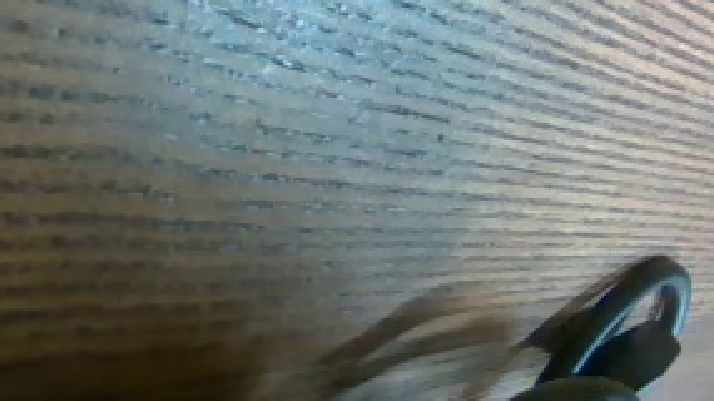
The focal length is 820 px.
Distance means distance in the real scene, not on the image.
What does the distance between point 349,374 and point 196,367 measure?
0.03 meters

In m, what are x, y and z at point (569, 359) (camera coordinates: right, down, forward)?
(0.044, 0.033, 0.177)

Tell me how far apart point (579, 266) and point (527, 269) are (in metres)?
0.02

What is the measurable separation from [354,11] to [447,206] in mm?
41

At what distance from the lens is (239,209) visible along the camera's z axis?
0.08 metres

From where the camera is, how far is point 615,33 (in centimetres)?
11.3

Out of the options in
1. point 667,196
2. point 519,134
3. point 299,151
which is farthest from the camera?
point 667,196

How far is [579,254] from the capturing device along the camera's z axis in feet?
0.51

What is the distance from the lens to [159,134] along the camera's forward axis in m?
0.07

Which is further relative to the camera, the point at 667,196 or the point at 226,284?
the point at 667,196

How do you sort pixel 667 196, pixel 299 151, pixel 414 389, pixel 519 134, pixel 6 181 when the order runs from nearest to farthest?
pixel 6 181 < pixel 299 151 < pixel 519 134 < pixel 414 389 < pixel 667 196

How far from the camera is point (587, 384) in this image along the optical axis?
0.463ft

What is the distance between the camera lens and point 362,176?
9.3cm

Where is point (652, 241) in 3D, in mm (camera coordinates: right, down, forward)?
(63, 9, 182)

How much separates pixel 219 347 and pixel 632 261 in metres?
0.12

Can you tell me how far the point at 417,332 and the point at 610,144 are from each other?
0.141ft

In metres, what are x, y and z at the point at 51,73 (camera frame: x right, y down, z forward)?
(-0.023, -0.009, 0.058)

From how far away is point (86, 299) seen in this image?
2.95 inches

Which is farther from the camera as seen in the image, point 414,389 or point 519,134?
point 414,389

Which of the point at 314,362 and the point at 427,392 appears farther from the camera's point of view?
the point at 427,392

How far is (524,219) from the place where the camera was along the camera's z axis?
130mm

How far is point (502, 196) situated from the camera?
120 millimetres
